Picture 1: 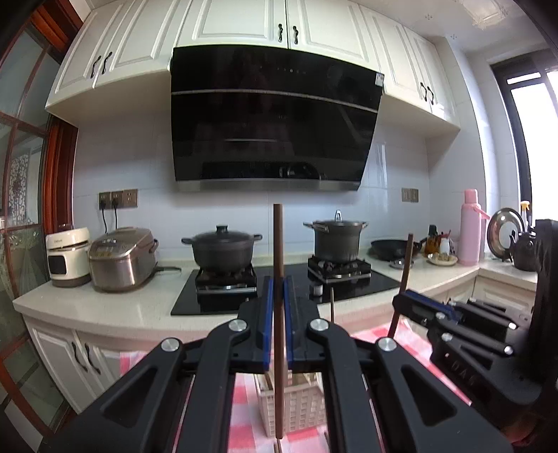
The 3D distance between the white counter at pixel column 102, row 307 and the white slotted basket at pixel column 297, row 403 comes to 65.0 cm.
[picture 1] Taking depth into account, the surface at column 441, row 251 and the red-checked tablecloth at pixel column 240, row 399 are 123.4 cm apart.
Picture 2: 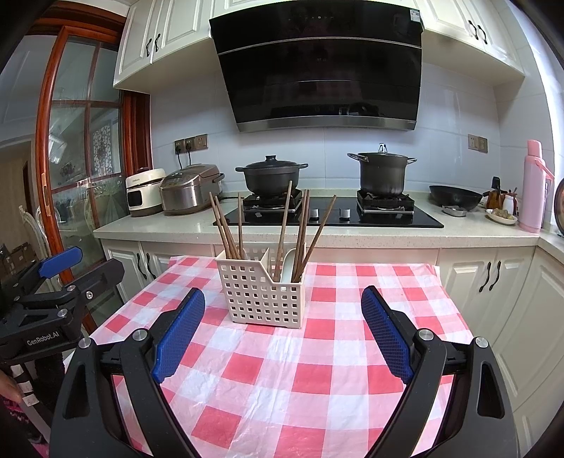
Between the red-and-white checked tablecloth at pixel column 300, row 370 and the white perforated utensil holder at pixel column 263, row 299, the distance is 14.0 cm.
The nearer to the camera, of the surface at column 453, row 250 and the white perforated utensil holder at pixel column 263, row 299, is the white perforated utensil holder at pixel column 263, row 299.
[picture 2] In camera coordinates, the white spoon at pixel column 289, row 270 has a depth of 40.8 cm.
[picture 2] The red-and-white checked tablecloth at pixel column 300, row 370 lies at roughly 29.3 cm from the camera.
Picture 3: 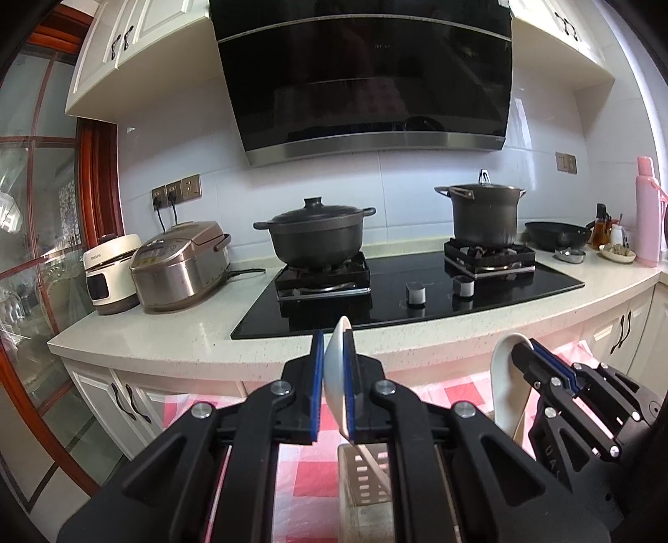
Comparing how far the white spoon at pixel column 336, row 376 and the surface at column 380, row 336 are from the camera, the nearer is the white spoon at pixel column 336, row 376.
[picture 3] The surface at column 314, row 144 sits 72.8 cm from the camera.
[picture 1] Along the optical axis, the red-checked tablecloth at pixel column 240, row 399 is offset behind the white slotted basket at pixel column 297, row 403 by 10.3 cm.
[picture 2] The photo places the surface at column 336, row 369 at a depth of 28.8 cm.
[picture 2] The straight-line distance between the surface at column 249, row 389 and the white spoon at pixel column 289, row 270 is 22.8 cm.
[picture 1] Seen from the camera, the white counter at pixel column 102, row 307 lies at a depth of 49.9 cm.
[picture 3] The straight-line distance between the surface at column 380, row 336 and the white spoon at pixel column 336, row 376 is 29.0 cm.
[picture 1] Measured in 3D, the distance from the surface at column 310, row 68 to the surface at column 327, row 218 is 77.3 cm.
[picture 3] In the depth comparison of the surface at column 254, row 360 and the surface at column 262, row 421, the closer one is the surface at column 262, row 421.
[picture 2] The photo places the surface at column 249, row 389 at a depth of 26.0 cm.
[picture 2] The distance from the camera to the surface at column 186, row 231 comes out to 70.5 cm.
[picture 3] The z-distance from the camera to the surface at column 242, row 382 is 41.1 cm.
